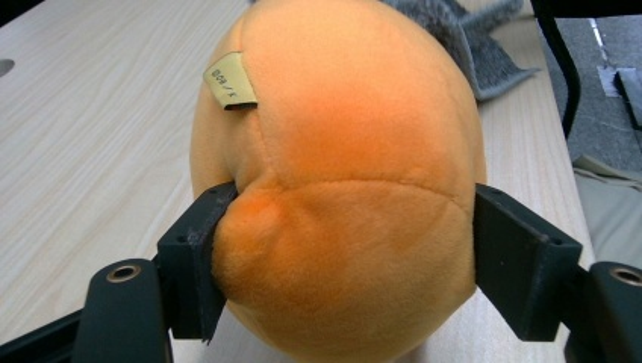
Which lies at a shorter distance from the camera: the surface at 408,341 or the surface at 494,152? Reply in plain English.
It looks like the surface at 408,341 is nearer.
Which lies at a shorter distance from the camera: the surface at 397,207 or the surface at 524,37? Reply in plain English.
It looks like the surface at 397,207 is nearer.
Which lies at a shorter distance from the camera: the surface at 73,289 or the orange plush toy at 341,182? Reply in plain English.
It looks like the orange plush toy at 341,182 is nearer.
Estimate depth: the small yellow tag at 229,77. Report lengths in cm. Reply in plain English.
Somewhere near 7.7 cm.
Quick one: depth of the surface at 409,215 in cm? Reply in plain English.
Estimated at 6.9 cm.
how far away is the surface at 394,108 from the camera in this shot
Report lengths in cm. Reply in plain English.
I'd say 7.0 cm.
